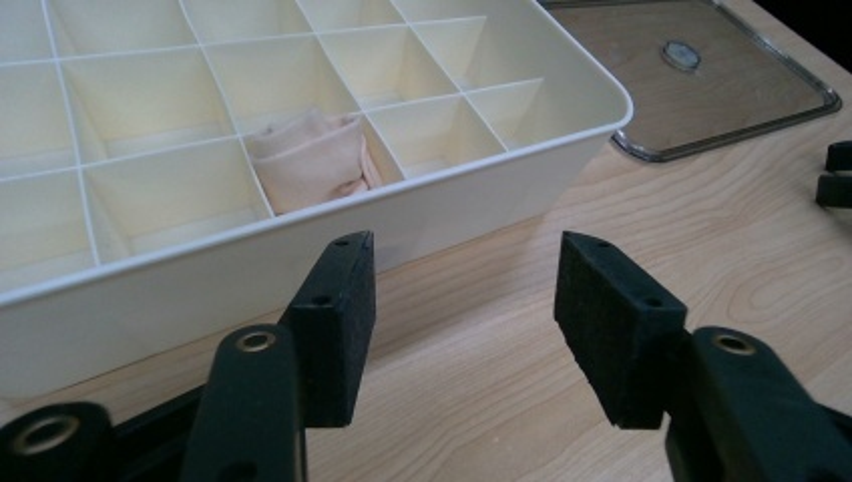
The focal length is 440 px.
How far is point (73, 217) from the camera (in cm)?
17.4
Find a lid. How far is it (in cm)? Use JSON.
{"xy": [720, 89], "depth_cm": 39.3}
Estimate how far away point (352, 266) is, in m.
0.087
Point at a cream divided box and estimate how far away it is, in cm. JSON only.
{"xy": [151, 256], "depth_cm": 11.8}
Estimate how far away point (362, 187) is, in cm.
19.9
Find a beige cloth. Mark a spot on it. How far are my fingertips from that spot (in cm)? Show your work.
Where the fingertips would meet: pixel (463, 270), depth ≈ 11.4 cm
Beige cloth: pixel (312, 161), depth ≈ 17.6 cm
Ahead = object depth - fingertip depth = 17.6 - 11.4 = 6.2 cm
Right of the fingertips ≈ -5.6 cm
Down from the fingertips ≈ -4.0 cm
Straight-line distance = √(ahead² + right² + down²) = √(6.2² + (-5.6)² + (-4.0)²) = 9.3 cm
